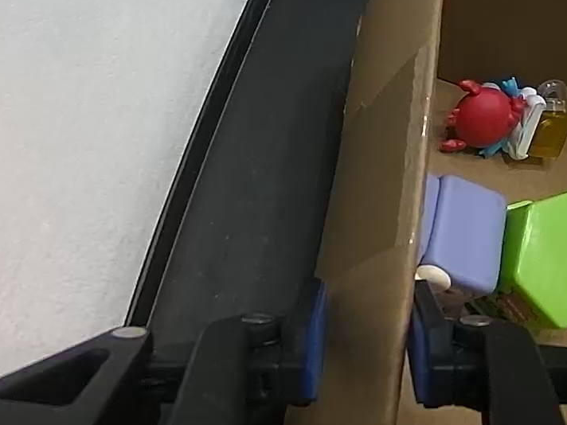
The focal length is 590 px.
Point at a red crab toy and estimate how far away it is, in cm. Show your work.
Position in the image: (486, 115)
Edge pixels: (472, 147), (494, 88)
Apparent span = sqrt((494 - 472)**2 + (147 - 88)**2) = 63 px
Real span ~ 2.6 cm
Distance = focal length * real span / apparent span = 590 * 2.6 / 63 = 24.3 cm
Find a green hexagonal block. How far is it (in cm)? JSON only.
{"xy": [562, 269], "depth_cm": 19.5}
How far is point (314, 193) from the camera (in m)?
0.236
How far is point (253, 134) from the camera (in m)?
0.239
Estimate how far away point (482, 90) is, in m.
0.243
